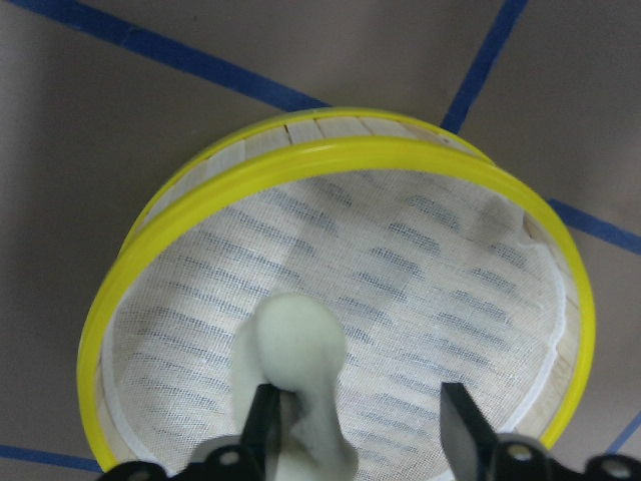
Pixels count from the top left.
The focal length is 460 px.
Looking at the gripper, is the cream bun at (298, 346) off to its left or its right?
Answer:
Left.
